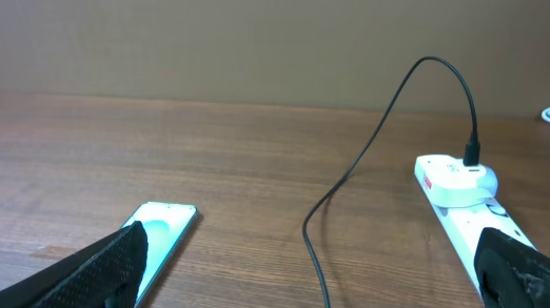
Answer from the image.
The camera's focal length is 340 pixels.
Operator: Robot, how far are your fingertips from the phone? No need to be exact. Reply in plain English.
Robot: 12 in from the fingertips.
